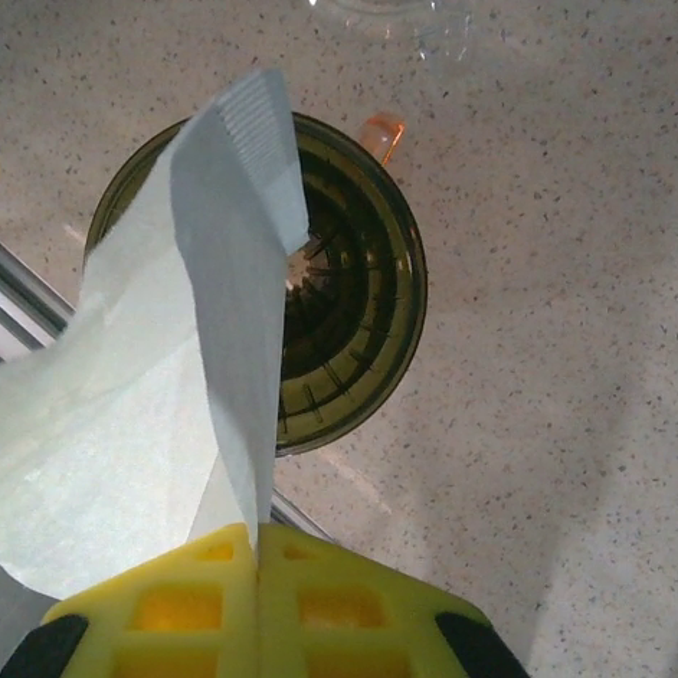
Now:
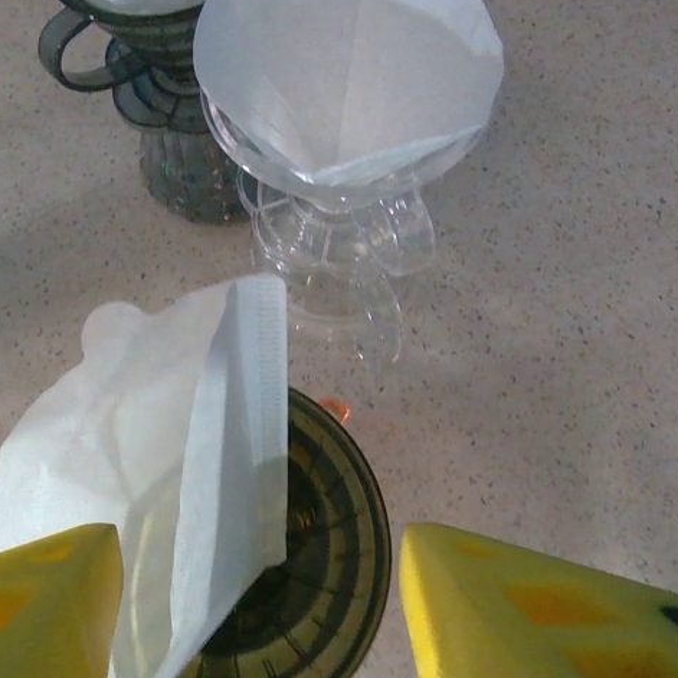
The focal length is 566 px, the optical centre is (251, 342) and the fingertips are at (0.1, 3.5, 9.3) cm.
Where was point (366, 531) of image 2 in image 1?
[404, 271]
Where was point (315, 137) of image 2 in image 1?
out of view
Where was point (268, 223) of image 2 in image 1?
out of view
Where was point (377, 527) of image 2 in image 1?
[414, 266]
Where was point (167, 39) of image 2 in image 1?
out of view
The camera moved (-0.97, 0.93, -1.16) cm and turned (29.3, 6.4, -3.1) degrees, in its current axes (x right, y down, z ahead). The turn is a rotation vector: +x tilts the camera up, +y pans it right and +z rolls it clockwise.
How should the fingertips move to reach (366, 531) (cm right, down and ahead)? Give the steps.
In image 1: (404, 271)
Lens distortion: small
With the camera's turn undone = (404, 271) rotated by (-29.3, -6.4, 3.1) degrees = (341, 578)
Disparity in y = 578 - 531 = 47 px
Pixels from centre = 578 - 342 = 236 px
Depth = (focal length * move down - pixels from centre * move ahead) / disparity = (566 * 0.93 - 236 * (-1.16)) / 47 = (526.38 - (-273.76)) / 47 = 800.14 / 47 = 17.0 cm
Right of the camera = (x - centre x) * depth / focal length = (366 - 251) * 17.0 / 566 = 3.5 cm
Down from the camera = (y - centre y) * depth / focal length = (531 - 342) * 17.0 / 566 = 5.7 cm
From the fingertips = (right, down, depth) - fingertips = (3.5, 5.7, 17.0) - (0.1, 3.5, 9.3) = (3.4, 2.2, 7.7) cm
Between the fingers? no
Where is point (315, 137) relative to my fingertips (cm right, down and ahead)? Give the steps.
In image 1: out of view, so can't triangulate
Estimated depth ~ 17.7 cm
Right of the camera = (x - centre x) * depth / focal length = (315 - 251) * 17.7 / 566 = 2.0 cm
Down from the camera = (y - centre y) * depth / focal length = (137 - 342) * 17.7 / 566 = -6.4 cm
From the fingertips = (right, down, depth) - fingertips = (2.0, -6.4, 17.7) - (0.1, 3.5, 9.3) = (1.9, -9.9, 8.4) cm
Between the fingers? no
